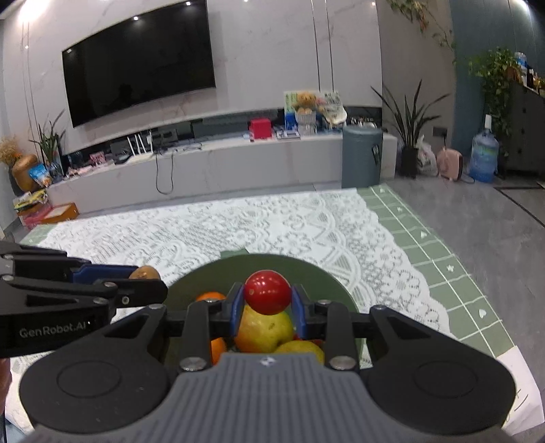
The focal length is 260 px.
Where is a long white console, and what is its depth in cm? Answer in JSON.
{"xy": [237, 163], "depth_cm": 157.6}
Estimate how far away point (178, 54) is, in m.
1.30
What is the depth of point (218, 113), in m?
1.64
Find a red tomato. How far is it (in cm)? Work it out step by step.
Position in the image: (267, 292)
Edges: (250, 275), (284, 309)
Apparent size = √((284 − 250)² + (309 − 275)²) = 48 px
Actual size ≈ 2.7 cm
Depth = focal length × actual size ÷ apparent size = 260 × 2.7 ÷ 48 = 14.6 cm
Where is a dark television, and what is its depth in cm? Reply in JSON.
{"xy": [156, 54], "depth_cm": 128.2}
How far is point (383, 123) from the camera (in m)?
1.69
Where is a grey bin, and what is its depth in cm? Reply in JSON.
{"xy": [362, 143], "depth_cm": 130.8}
